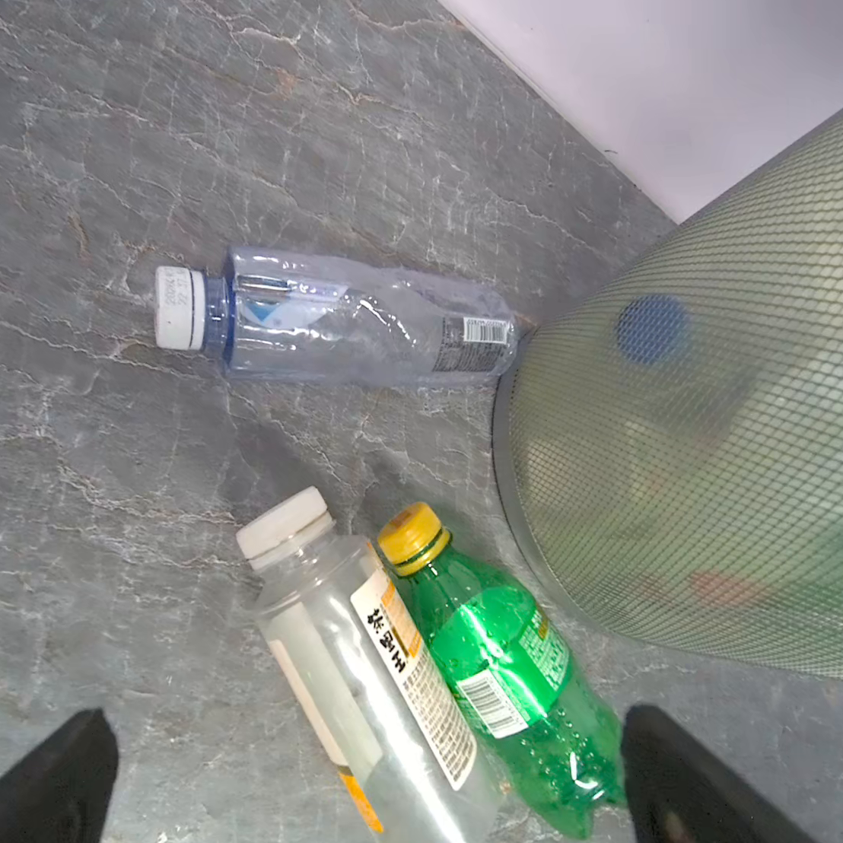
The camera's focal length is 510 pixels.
Where's the white cap seen at (177,283) relative to the claw, left or right? left
To get the bottle seen at (421,777) straight ahead of the gripper, up or down in its camera view? down
Is the gripper currently to the right of the bottle seen at (421,777), so that it must move left? no
Going 0.3 metres along the direction the fingers point: short of the white cap seen at (177,283) still? no
